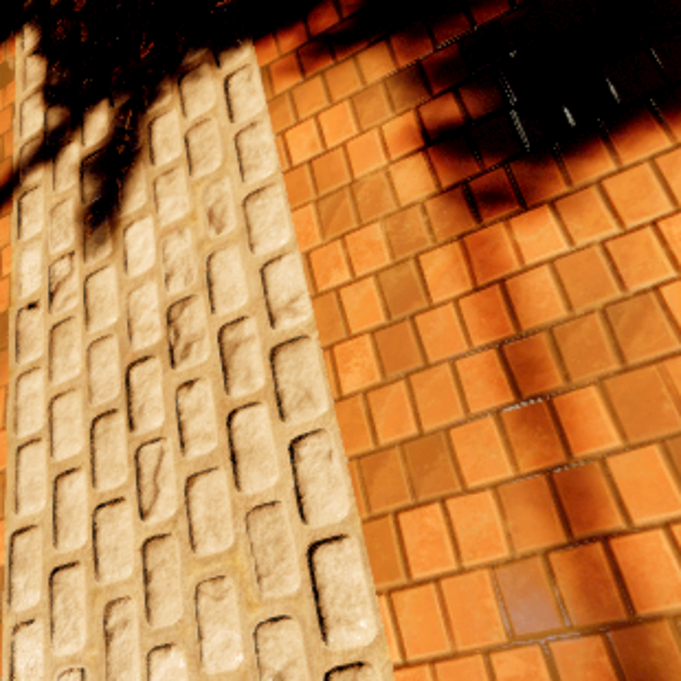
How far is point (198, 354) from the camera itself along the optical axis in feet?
7.87

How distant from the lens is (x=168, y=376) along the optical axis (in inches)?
94.3

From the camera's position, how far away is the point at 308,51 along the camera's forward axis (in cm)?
300

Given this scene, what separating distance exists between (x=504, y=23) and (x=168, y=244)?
4.39ft

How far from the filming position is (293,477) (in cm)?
204

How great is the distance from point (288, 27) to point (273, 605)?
7.66ft

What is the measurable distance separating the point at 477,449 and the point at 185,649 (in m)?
0.98

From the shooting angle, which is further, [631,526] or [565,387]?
[565,387]

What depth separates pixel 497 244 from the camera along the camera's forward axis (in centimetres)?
225

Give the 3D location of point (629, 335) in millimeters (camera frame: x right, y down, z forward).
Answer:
(705, 9, 1996)

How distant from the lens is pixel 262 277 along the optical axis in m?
2.47

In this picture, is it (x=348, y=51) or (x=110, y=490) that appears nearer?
(x=110, y=490)

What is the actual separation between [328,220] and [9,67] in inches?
98.5

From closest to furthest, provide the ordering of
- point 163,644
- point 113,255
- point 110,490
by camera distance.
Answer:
point 163,644 < point 110,490 < point 113,255

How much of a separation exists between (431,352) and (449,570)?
636 mm

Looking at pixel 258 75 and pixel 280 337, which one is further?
pixel 258 75

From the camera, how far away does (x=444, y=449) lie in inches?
77.9

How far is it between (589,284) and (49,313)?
195 cm

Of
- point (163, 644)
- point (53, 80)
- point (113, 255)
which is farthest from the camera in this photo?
point (53, 80)

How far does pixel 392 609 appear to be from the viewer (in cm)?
179

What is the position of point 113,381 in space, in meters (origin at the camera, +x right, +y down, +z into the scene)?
(-0.83, 0.15, 2.47)

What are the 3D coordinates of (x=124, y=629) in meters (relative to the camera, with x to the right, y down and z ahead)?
(-0.65, 0.88, 1.95)

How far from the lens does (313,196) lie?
8.58 ft
